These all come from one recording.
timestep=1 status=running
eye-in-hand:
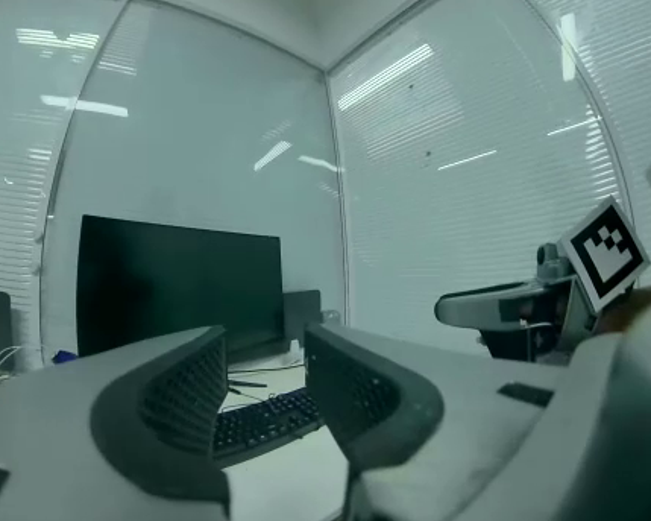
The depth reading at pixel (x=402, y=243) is 0.992 meters.
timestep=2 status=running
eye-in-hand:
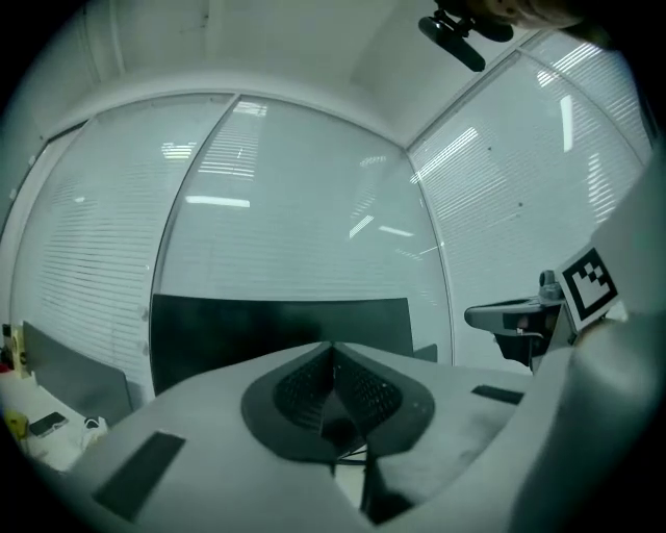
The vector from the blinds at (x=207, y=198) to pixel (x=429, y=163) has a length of 1.242 meters.
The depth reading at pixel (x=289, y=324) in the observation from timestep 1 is 0.887 meters.
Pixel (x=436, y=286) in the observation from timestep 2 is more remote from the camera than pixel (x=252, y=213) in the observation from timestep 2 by 0.273 meters.
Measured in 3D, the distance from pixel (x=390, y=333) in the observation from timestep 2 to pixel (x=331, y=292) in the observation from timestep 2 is 0.213 meters.
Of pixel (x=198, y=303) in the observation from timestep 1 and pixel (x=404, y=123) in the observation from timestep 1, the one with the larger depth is pixel (x=404, y=123) in the observation from timestep 1.
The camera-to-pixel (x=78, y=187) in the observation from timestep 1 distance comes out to 0.396 meters.
